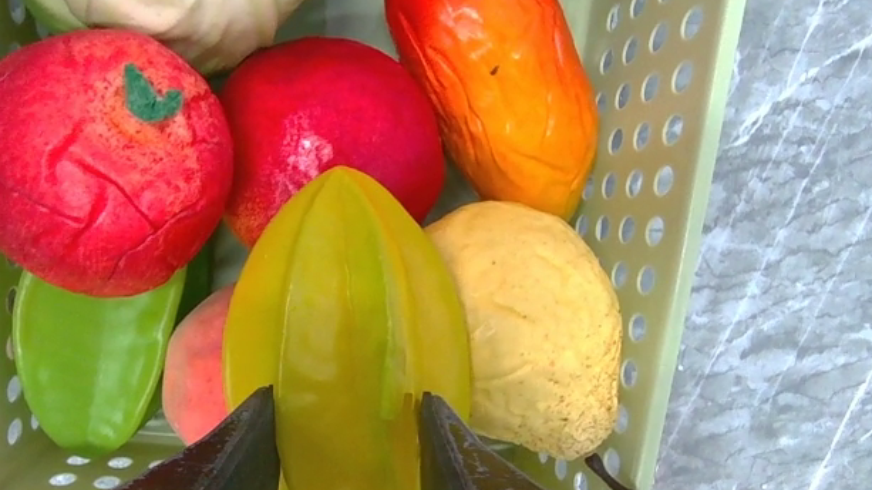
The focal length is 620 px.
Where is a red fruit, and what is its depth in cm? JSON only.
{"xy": [90, 165], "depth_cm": 13.1}
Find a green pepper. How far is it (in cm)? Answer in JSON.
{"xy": [90, 342], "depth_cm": 19.0}
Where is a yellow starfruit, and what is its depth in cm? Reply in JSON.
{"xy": [344, 315], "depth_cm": 13.4}
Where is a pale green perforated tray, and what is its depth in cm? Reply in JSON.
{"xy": [655, 33], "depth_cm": 19.0}
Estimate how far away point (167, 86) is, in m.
0.141
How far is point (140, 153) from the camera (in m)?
0.135
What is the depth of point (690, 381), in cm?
27.2
